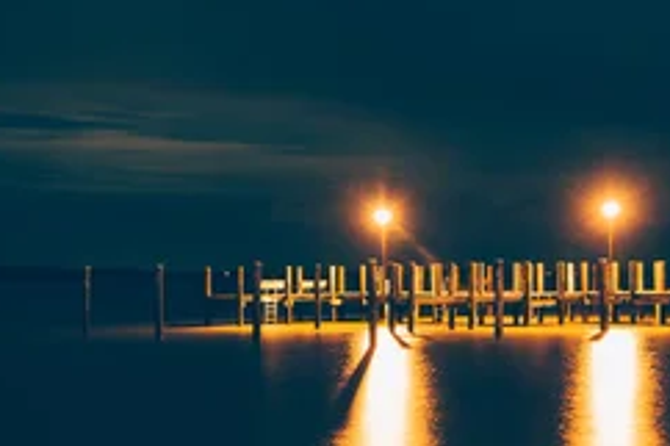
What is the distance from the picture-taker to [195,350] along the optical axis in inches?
1732

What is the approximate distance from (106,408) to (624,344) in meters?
20.8

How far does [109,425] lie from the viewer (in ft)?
75.4

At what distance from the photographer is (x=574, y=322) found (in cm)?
6162

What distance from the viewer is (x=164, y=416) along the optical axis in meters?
24.0

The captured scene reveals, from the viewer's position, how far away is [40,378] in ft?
113

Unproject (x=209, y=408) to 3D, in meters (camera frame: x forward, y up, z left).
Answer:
(25.26, -2.89, 1.95)

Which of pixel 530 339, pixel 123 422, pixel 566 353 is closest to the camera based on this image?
pixel 123 422

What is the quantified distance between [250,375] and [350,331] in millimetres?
23752

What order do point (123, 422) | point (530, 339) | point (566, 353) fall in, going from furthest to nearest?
point (530, 339) → point (566, 353) → point (123, 422)

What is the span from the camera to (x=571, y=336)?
4987 cm

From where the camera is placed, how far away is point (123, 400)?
27485mm

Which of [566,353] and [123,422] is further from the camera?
[566,353]

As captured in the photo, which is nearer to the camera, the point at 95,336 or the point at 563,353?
the point at 563,353

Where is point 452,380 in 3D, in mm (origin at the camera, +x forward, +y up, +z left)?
(30147, -2978, -2213)

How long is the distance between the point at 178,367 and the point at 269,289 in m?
25.2

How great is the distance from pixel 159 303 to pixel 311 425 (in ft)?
99.3

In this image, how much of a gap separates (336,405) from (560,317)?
38.1 m

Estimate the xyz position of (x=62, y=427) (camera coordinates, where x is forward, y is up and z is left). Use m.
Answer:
(22.83, -2.86, 3.78)

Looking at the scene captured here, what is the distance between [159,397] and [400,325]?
116 feet

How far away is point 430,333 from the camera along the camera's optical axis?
53.4 metres

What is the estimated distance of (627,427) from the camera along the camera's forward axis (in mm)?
20358
